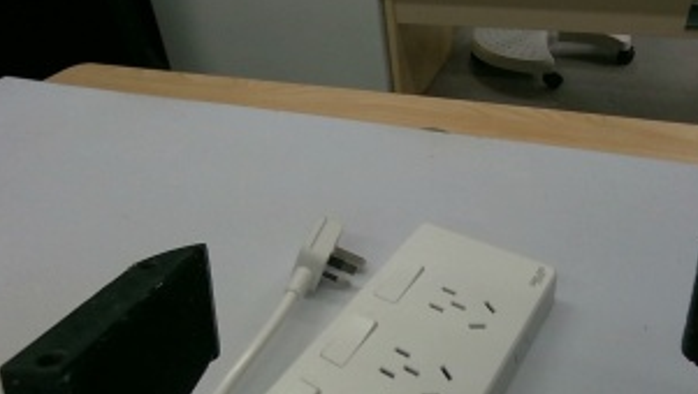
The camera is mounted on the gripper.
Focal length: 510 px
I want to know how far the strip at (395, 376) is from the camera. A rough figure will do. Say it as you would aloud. two hundred twenty-two millimetres
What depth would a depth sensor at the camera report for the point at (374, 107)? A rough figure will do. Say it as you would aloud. five hundred thirty millimetres
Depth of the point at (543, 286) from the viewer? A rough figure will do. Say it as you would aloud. two hundred forty-nine millimetres
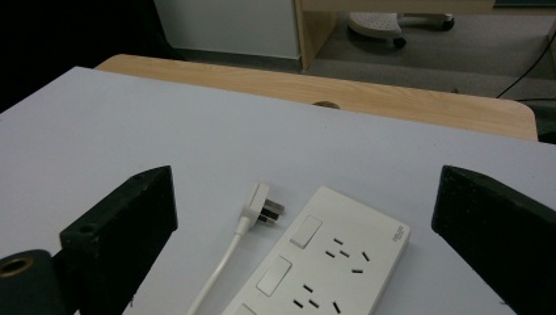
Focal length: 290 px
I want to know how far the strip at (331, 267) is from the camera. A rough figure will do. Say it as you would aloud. two hundred fifteen millimetres
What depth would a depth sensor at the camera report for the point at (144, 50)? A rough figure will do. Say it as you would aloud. one thousand three hundred seventy-two millimetres
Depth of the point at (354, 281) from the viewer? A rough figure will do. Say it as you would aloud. two hundred six millimetres
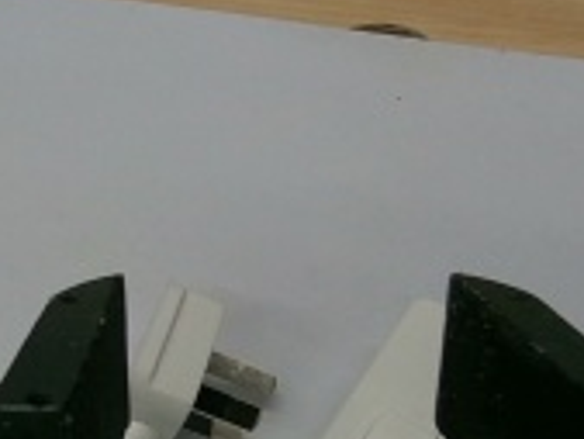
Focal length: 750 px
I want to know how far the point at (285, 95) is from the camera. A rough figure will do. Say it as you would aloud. two hundred ninety millimetres
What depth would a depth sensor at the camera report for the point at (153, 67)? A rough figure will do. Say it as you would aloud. three hundred eight millimetres
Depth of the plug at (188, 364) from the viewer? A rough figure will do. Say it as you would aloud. one hundred seventy-two millimetres
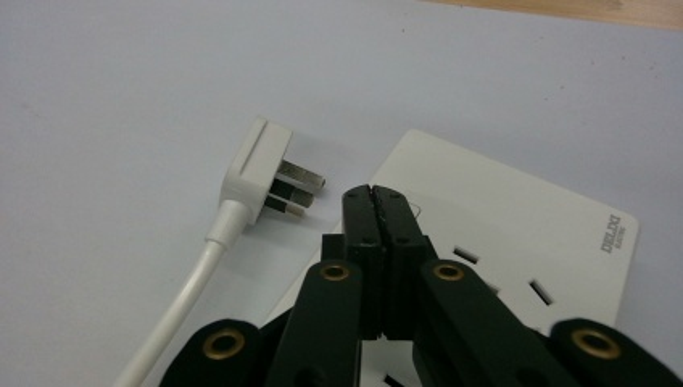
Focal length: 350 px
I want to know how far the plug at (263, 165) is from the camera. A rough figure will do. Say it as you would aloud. one hundred twenty-nine millimetres
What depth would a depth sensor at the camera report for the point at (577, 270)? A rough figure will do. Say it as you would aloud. one hundred six millimetres
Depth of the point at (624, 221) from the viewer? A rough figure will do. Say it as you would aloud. one hundred thirteen millimetres
